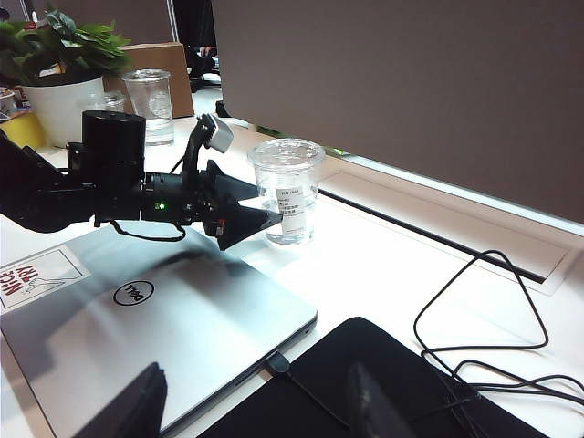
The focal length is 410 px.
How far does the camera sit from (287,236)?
1.725 ft

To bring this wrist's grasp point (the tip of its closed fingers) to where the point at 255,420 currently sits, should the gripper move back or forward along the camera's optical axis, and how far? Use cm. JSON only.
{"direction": "back", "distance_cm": 1.8}

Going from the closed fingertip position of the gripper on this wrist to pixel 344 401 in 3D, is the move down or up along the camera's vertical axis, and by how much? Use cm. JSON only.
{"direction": "down", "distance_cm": 10.8}

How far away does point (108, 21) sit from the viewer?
1313mm

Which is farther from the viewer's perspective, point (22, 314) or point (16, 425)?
point (22, 314)

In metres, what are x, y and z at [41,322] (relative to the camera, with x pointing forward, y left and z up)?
(0.400, 0.245, -0.101)

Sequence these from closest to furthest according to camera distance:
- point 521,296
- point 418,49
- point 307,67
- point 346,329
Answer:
point 346,329
point 521,296
point 418,49
point 307,67

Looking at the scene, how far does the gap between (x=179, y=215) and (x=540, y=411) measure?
365 mm

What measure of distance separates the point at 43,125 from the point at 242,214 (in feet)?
2.242

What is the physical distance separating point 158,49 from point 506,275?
36.27 inches

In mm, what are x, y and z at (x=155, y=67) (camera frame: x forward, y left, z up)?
(1023, 348, 369)

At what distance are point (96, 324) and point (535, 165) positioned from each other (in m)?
0.544

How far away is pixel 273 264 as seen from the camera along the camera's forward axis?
1.651 feet

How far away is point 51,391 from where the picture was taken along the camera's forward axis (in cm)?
33.0

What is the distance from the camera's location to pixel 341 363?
14.25 inches

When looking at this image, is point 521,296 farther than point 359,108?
No

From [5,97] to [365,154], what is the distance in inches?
35.08

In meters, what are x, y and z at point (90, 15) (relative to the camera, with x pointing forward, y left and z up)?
(1.374, 0.681, 0.666)

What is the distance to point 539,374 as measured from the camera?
1.157 ft

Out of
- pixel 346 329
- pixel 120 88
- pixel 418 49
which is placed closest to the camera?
pixel 346 329

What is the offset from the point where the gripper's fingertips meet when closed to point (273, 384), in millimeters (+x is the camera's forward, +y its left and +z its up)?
(249, 11, -101)

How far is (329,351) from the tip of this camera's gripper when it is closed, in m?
0.293

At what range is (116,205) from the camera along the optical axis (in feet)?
1.374

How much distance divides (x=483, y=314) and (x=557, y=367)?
0.077 meters

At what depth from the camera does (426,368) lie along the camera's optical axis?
14.04 inches

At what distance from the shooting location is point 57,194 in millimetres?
385

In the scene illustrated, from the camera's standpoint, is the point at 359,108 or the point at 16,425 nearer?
the point at 16,425
